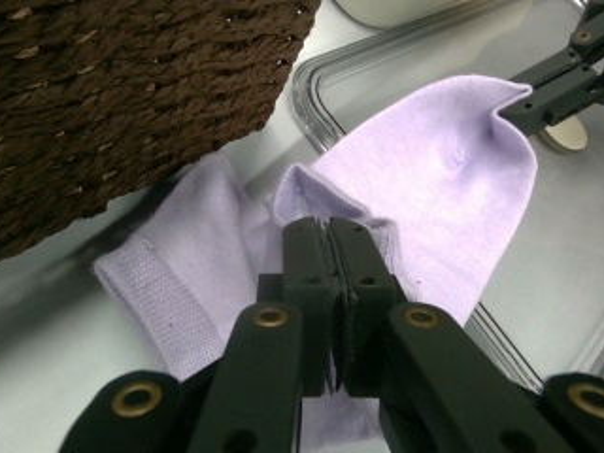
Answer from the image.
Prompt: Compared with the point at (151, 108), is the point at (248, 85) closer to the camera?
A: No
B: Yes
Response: A

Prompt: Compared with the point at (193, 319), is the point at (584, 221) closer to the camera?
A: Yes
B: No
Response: B

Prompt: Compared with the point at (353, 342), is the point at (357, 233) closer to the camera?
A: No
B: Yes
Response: A

